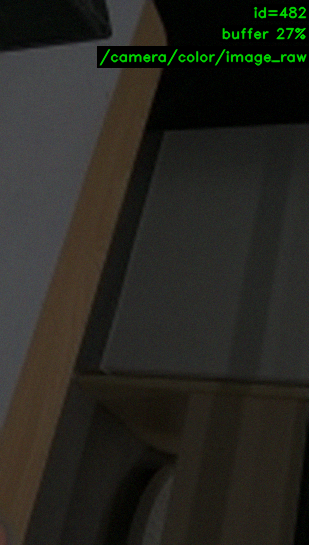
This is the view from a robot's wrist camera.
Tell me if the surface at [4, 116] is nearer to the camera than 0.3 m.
No
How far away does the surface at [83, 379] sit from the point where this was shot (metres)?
Roughly 1.74 m
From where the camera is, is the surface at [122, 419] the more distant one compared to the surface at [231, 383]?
Yes
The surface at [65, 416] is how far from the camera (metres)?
Roughly 1.69 m
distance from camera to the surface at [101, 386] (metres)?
Roughly 1.72 m
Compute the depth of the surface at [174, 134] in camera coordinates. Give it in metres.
Roughly 2.08 m
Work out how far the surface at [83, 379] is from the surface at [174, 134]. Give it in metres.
Roughly 0.84 m
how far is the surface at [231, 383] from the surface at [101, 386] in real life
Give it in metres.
Roughly 0.36 m
